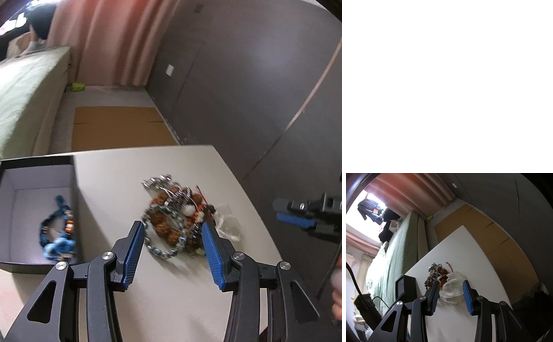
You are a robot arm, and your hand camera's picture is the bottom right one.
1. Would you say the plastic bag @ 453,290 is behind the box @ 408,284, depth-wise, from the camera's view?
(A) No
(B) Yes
A
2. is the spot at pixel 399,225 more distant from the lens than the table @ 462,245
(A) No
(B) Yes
B
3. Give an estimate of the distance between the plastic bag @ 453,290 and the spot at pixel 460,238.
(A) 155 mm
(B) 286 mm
A
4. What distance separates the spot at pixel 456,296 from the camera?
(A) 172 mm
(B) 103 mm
A
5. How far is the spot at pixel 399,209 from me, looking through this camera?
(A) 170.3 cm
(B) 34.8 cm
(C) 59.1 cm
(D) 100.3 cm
D
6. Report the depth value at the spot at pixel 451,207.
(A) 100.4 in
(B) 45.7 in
B
